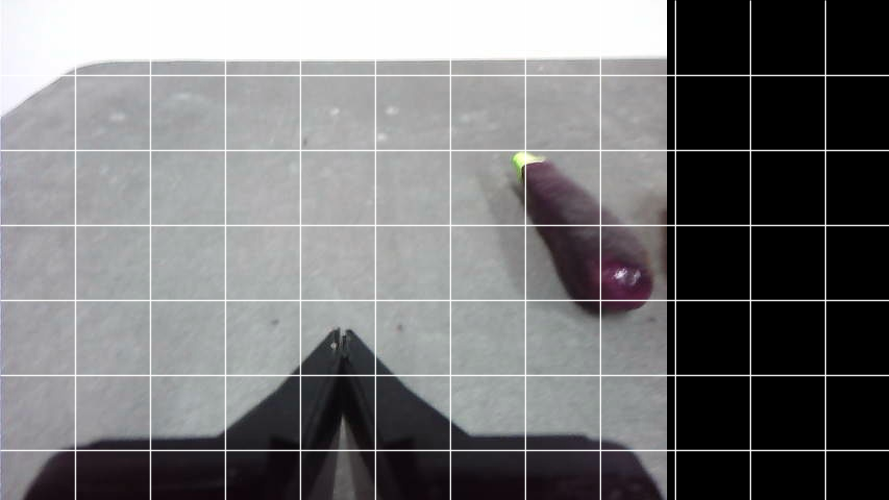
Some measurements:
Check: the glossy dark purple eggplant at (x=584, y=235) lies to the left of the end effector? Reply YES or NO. NO
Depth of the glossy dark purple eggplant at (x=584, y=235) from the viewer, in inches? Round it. About 11 inches
